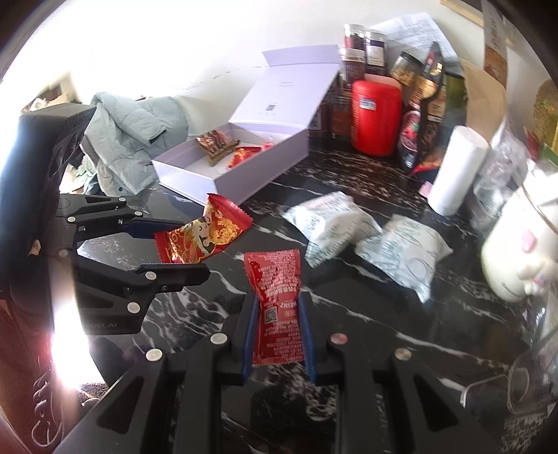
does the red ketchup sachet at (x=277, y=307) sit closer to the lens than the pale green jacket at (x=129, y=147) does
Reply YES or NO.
YES.

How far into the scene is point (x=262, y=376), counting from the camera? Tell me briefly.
Estimated at 15.1 cm.

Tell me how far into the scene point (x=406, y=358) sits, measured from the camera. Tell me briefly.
Roughly 6.1 cm.

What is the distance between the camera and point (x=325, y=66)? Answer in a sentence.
The camera is 37.6 cm from point (x=325, y=66).

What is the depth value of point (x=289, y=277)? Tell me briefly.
Depth: 13.3 cm.

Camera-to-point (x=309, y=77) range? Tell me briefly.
Close to 38.9 cm.

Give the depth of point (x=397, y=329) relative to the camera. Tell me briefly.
Close to 16.2 cm.

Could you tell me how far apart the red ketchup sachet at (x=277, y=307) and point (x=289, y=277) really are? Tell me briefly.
Close to 2.2 cm.

